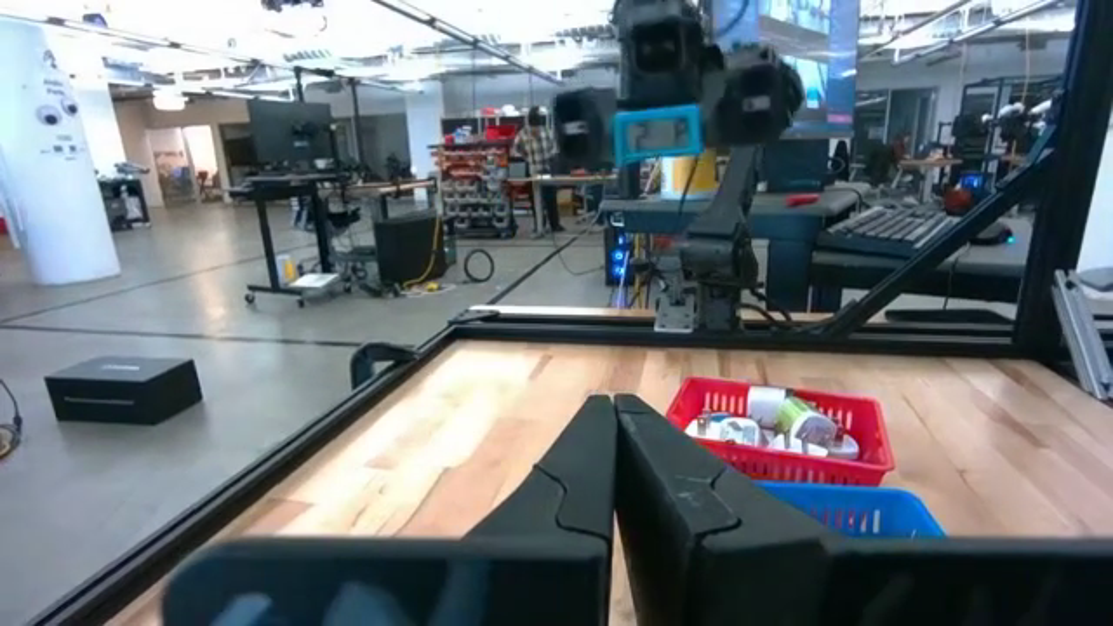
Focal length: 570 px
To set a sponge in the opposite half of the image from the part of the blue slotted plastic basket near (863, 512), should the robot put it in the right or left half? Left
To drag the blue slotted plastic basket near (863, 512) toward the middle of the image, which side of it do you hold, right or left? Left
